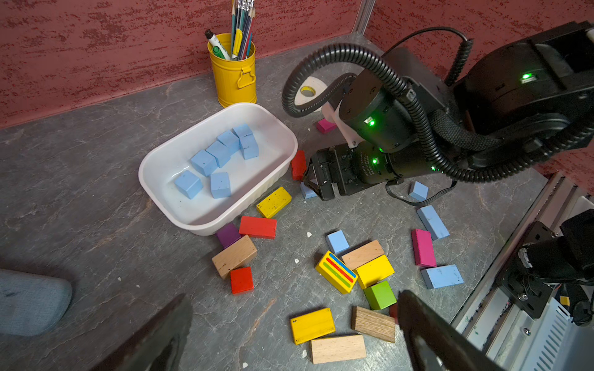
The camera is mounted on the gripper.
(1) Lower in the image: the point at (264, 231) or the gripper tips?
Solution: The gripper tips are lower in the image.
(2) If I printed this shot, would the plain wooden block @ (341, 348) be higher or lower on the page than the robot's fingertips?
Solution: The plain wooden block @ (341, 348) is lower in the shot.
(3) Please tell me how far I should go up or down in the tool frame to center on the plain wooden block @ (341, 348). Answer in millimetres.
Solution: You'd move 227 millimetres down.
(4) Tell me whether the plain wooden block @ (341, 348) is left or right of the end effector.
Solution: From what I can see, right.
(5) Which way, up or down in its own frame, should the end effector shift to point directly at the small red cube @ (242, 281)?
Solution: The gripper should go down.
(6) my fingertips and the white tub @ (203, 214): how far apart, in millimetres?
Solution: It's 307 millimetres.
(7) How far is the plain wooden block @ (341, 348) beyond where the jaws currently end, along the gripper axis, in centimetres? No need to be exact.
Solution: 10 centimetres or so.
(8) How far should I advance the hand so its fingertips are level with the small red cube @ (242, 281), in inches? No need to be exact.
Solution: Roughly 6 inches ahead of the tips.
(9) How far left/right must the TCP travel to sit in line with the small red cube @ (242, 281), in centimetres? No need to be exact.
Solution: About 7 centimetres to the left, I think.
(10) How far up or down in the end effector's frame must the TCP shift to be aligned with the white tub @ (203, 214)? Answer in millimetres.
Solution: It's 118 millimetres down in the gripper's frame.
